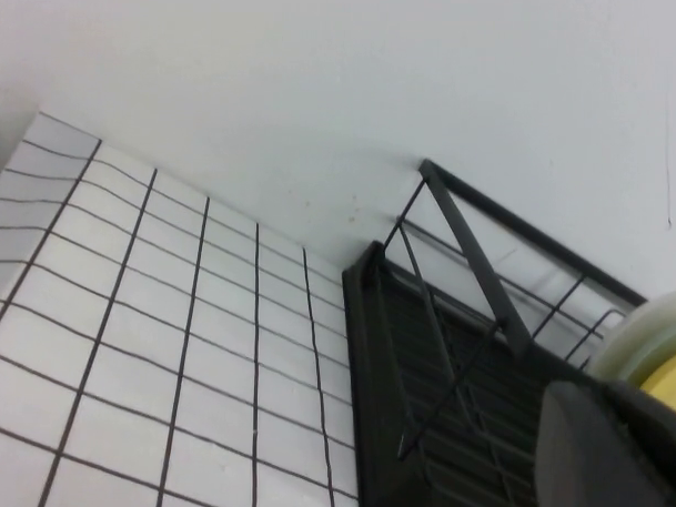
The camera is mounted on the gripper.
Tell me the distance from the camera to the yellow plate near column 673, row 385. approximately 48.5 cm
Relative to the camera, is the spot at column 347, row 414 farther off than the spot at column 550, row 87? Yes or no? no
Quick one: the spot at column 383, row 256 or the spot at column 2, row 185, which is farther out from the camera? the spot at column 383, row 256
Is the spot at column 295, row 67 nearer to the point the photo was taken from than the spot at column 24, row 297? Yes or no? no
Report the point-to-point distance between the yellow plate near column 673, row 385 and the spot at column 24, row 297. approximately 42.8 cm
